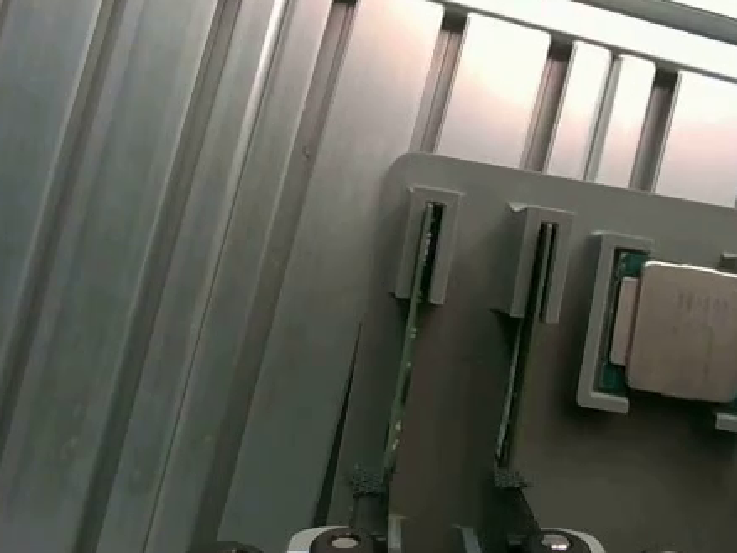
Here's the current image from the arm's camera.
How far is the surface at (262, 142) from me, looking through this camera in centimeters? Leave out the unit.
23.7
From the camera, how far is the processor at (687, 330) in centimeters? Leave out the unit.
21.0
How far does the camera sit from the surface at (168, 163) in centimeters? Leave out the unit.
23.8
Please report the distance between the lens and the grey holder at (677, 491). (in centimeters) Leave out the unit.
22.5
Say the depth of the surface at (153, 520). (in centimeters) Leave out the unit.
24.1
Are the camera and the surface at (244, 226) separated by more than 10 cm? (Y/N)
Y
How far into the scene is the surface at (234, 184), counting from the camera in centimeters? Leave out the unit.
23.9
